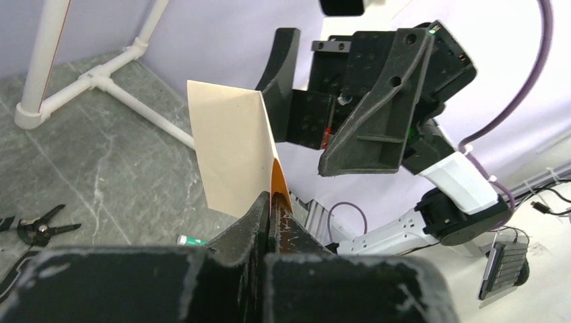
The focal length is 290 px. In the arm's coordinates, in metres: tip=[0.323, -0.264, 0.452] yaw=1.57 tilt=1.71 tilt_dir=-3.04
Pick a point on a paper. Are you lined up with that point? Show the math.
Paper: pixel (236, 153)
Spot straight below the gripper: below the image
Gap right in the image ≈ -0.014 m
Gap up in the image ≈ 0.049 m
Image right, in the arm's axes = (cos(yaw), sin(yaw)) = (cos(1.57), sin(1.57)) = (0.001, 1.000)
Image up, in the arm's axes = (-sin(yaw), cos(yaw)) = (-1.000, 0.001)
Move = gap right · image right + gap up · image up = -0.014 · (0.001, 1.000) + 0.049 · (-1.000, 0.001) = (-0.049, -0.014) m
New position = tip + move = (0.323, -0.264) + (-0.049, -0.014) = (0.274, -0.278) m
Distance to move = √((-0.049)² + (-0.014)²) = 0.051 m
Lined up (within 0.02 m)? 0.051 ≥ 0.02, so no
